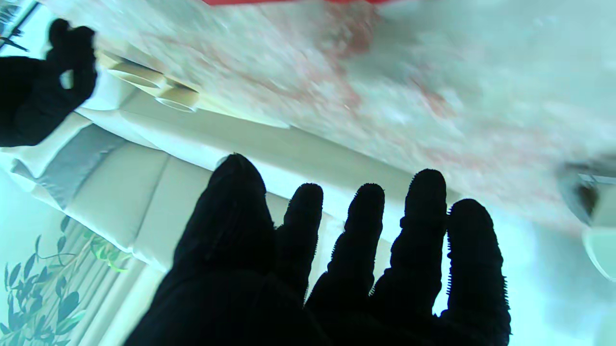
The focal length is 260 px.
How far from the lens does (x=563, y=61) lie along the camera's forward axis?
0.17 meters

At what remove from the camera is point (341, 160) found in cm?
50.9

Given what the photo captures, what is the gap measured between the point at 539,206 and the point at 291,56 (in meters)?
0.37

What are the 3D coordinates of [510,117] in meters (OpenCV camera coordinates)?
(0.177, -0.053, 0.232)

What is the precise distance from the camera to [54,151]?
65.7 cm

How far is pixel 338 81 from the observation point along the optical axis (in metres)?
0.30

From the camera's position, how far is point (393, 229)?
1.537ft

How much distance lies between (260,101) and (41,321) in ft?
2.11

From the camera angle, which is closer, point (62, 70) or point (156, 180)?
point (62, 70)

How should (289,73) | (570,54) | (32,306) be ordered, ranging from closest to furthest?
(570,54), (289,73), (32,306)

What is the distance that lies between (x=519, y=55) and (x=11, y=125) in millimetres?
347

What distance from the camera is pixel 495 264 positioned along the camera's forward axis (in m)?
0.09

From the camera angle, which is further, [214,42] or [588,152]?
[214,42]

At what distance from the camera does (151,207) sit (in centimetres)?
55.9

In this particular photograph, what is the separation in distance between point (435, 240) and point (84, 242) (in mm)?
725

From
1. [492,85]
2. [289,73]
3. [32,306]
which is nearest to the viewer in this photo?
[492,85]

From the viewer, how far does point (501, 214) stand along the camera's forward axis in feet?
1.37

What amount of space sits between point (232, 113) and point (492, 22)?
554mm

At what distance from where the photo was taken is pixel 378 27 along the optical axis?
0.21m

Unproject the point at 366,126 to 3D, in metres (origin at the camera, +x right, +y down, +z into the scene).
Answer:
(0.079, -0.073, 0.375)

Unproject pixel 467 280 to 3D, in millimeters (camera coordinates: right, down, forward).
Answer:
(55, 36, 92)

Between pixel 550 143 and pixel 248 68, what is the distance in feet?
1.20

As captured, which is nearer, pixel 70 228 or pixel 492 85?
pixel 492 85
